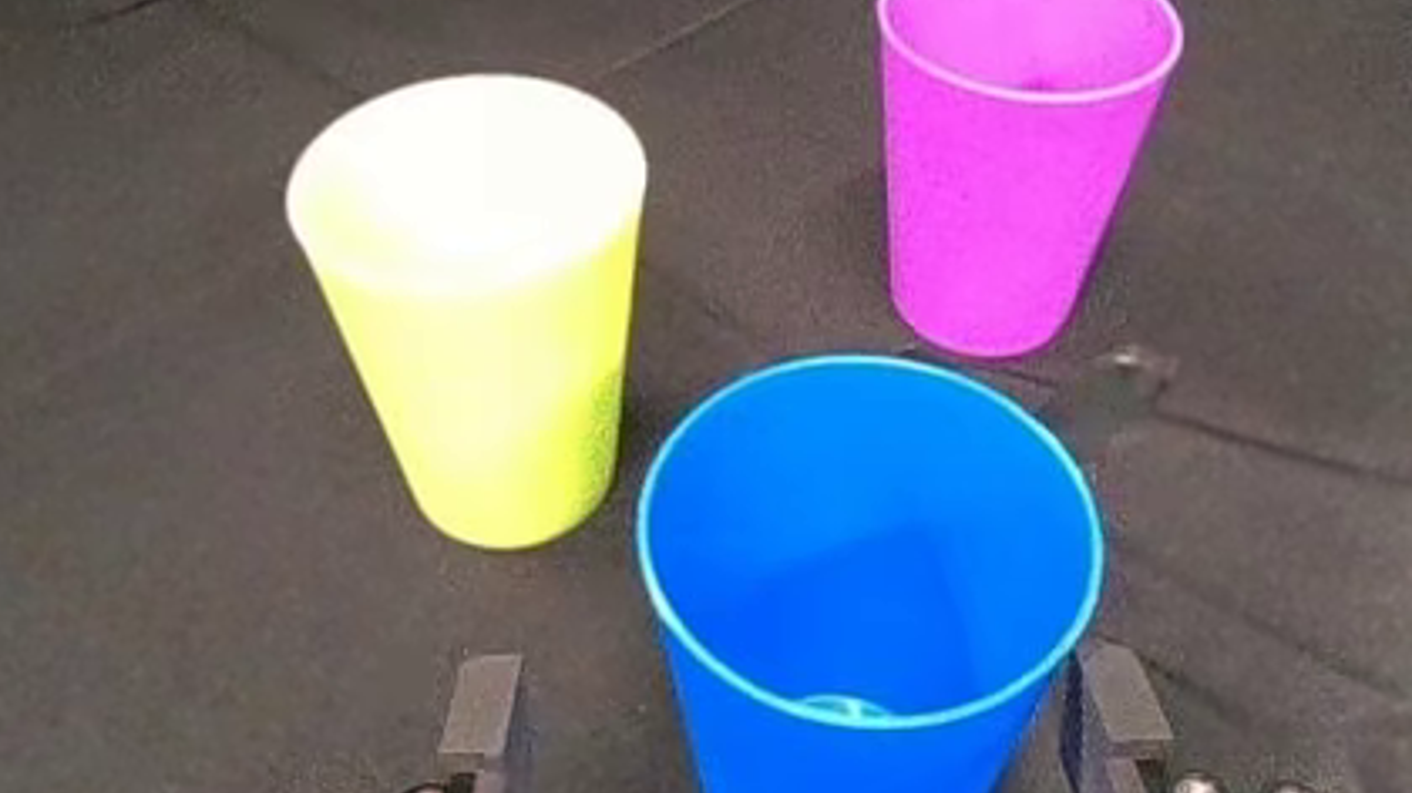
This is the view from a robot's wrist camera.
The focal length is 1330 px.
What is the true length of the yellow-green cup located at (465, 216), not its size in pixels (inches)?
=> 3.7
Not the length, the width: how wide is the yellow-green cup located at (465, 216) (inches)?
=> 2.2
What is the depth value of the yellow-green cup located at (465, 216) (inches)?
=> 10.6
